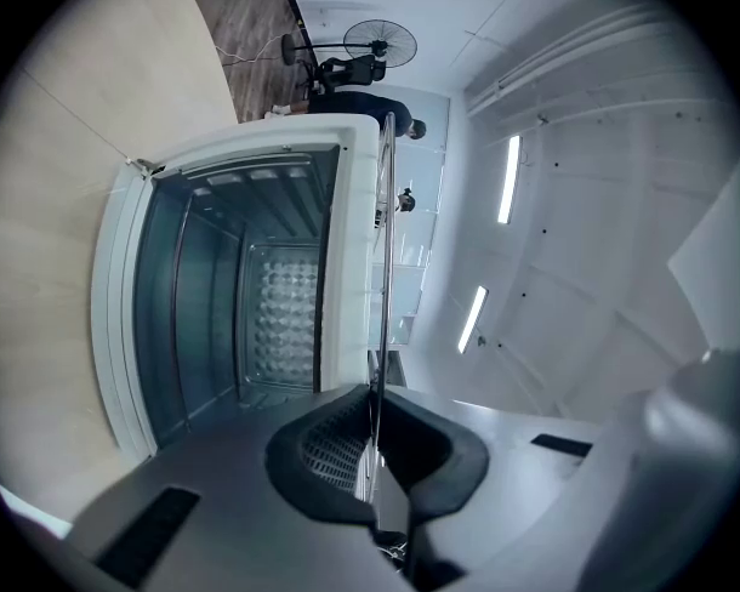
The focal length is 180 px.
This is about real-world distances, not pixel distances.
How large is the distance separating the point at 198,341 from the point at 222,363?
0.236 feet

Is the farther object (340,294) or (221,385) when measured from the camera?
(221,385)

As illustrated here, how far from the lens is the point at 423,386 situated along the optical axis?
11.654 ft

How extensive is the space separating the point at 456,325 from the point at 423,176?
3.16 meters

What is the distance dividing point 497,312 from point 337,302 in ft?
12.30

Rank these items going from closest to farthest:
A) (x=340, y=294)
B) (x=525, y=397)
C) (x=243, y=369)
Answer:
(x=340, y=294)
(x=243, y=369)
(x=525, y=397)

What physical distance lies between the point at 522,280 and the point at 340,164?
348.0 cm

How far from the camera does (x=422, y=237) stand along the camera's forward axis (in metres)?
3.36

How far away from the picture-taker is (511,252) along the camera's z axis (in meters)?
2.66

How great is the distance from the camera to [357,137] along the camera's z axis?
0.353 feet

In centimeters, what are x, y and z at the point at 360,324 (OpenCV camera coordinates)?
(-0.5, 1.6, 10.3)

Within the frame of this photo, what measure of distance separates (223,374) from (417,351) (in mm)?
4661

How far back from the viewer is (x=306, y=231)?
289 millimetres

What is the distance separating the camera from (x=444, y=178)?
2.88 meters

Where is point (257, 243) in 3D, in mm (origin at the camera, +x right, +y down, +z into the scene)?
(-230, -109, 334)

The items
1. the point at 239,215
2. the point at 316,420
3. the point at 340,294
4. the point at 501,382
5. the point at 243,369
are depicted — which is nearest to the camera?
the point at 316,420

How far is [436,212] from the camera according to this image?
316.6cm

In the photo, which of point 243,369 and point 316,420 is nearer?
point 316,420

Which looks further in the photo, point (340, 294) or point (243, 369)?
point (243, 369)

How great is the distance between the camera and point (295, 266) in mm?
350

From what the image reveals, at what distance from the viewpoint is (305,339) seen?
34.7 centimetres

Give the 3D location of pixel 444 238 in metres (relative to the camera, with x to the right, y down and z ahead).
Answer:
(1.465, -1.137, 3.385)

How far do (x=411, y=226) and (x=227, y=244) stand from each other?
3.39 metres
